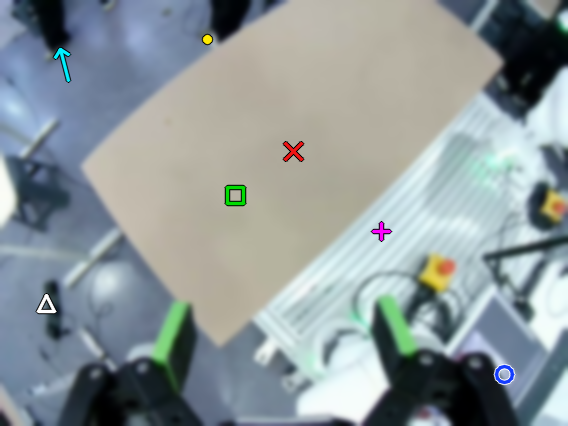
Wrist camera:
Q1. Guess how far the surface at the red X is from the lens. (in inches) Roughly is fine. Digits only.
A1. 29

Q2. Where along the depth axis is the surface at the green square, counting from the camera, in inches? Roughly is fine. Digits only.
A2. 29

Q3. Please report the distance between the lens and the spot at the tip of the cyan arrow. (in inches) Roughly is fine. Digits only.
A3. 74

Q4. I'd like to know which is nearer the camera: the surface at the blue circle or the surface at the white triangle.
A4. surface at the blue circle

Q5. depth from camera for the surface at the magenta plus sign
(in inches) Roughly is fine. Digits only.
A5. 33

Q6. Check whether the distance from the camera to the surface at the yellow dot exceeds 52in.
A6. yep

